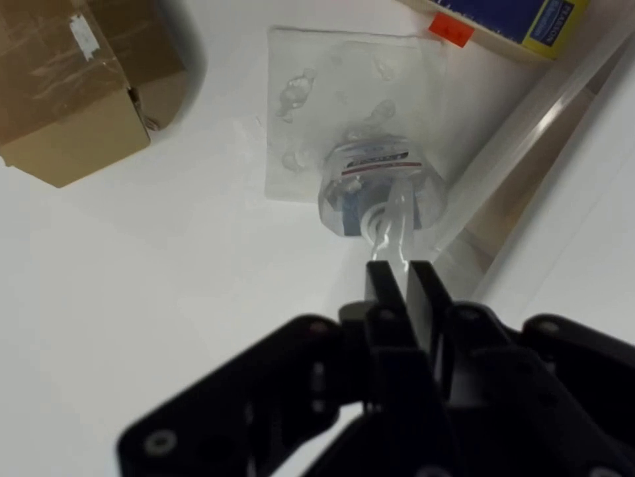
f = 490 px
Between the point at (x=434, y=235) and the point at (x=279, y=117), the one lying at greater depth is the point at (x=279, y=117).
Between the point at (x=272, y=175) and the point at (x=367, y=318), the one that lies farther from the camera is the point at (x=272, y=175).
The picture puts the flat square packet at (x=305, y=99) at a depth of thirty-five centimetres.
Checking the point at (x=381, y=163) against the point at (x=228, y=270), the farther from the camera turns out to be the point at (x=228, y=270).
